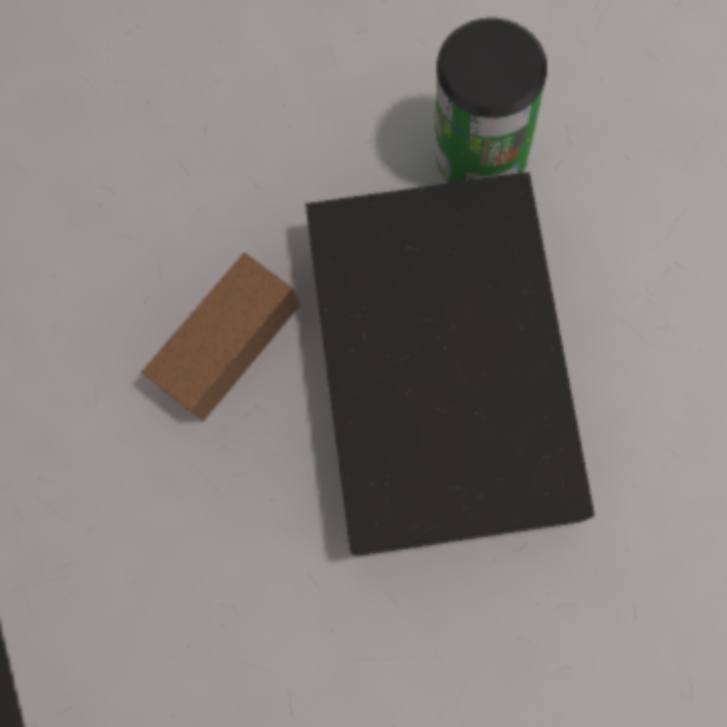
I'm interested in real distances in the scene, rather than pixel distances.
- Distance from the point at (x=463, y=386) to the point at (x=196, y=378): 16.8 cm
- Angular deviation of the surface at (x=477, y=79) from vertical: 90°
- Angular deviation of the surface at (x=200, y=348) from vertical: 90°
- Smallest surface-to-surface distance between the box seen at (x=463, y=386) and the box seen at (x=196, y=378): 1.6 cm
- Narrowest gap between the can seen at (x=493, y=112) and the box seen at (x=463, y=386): 0.7 cm
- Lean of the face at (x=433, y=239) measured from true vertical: 90°
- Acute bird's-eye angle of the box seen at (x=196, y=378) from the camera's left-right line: 52°
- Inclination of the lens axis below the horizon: 76°
